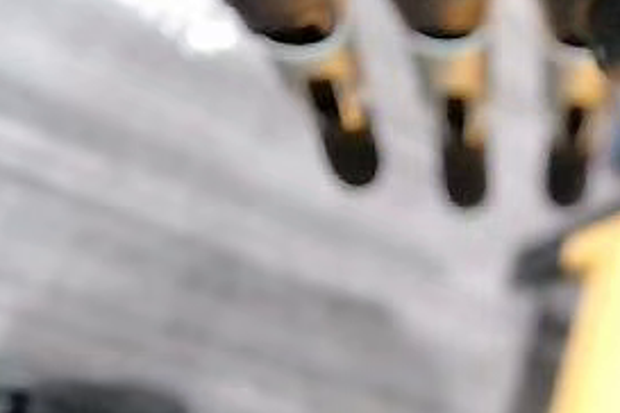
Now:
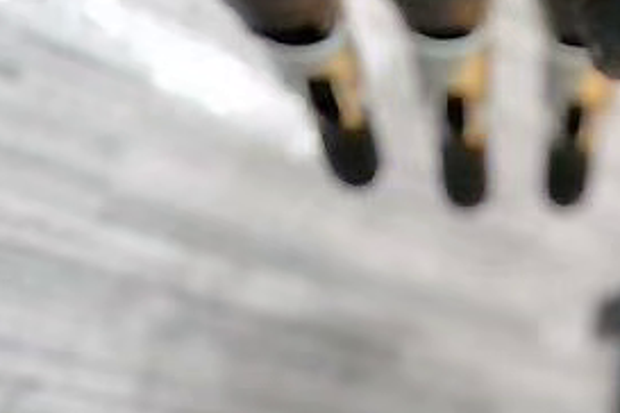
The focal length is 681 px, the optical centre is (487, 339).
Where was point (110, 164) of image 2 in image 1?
out of view
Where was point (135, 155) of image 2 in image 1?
[1, 27]
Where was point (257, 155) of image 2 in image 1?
[146, 46]
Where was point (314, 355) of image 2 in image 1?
[192, 268]
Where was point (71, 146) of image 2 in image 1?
out of view
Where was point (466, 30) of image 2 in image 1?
on the gripper
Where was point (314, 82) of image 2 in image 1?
on the gripper
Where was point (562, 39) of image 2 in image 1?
on the gripper
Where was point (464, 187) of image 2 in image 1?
on the gripper
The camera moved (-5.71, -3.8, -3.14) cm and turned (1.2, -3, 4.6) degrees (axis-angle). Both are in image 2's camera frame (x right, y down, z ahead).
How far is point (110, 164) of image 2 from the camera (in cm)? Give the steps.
In image 1: out of view, so can't triangulate
Depth ≈ 52.6 cm
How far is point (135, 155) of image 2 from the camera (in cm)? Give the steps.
In image 1: (1, 27)
Lens distortion: small
Without the rotation = (1, 27) rotated by (-1.2, 3, -4.6) degrees = (35, 91)
Disparity in x = 35 − 135 = -100 px
Pixels from centre = 35 − 487 = -452 px
Depth = (focal length × move right − pixels from centre × move ahead) ÷ disparity = (681 × (-5.71) − (-452) × (-3.14)) ÷ (-100) = (-3888.51 − 1419.28) ÷ (-100) = -5307.79 ÷ (-100) = 53.1 cm
